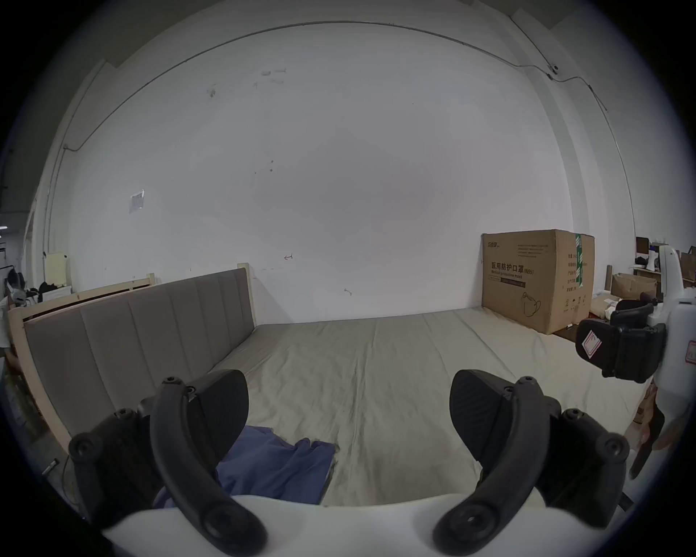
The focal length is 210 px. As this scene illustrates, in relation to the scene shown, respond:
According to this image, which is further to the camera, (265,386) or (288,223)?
(288,223)

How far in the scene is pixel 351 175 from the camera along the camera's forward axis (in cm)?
112.1

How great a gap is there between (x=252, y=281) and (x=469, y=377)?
1277 mm

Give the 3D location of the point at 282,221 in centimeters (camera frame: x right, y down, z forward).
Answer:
(-38.9, -34.5, 114.4)

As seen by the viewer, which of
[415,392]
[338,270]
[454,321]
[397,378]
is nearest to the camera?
[415,392]

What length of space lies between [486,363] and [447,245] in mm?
813

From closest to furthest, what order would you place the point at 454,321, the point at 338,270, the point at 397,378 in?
the point at 397,378, the point at 454,321, the point at 338,270

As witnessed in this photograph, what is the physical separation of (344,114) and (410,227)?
0.863 metres

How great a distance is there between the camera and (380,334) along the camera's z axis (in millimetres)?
948

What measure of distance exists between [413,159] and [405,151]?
0.068 meters

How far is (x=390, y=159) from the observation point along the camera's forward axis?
1110 mm

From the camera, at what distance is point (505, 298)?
1.016 metres

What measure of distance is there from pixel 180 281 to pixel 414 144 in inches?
56.66

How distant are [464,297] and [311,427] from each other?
1.238 metres

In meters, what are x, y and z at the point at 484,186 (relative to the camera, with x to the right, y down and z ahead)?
(0.945, -0.645, 1.142)

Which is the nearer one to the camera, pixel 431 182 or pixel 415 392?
pixel 415 392

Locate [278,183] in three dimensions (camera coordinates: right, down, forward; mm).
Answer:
(-418, -580, 1112)

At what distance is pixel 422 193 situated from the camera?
114.6 cm

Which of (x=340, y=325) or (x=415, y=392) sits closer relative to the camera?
(x=415, y=392)

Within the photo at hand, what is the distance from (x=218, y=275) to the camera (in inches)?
32.09

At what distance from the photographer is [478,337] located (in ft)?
2.599

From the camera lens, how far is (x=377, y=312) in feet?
4.049

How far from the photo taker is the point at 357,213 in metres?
1.154
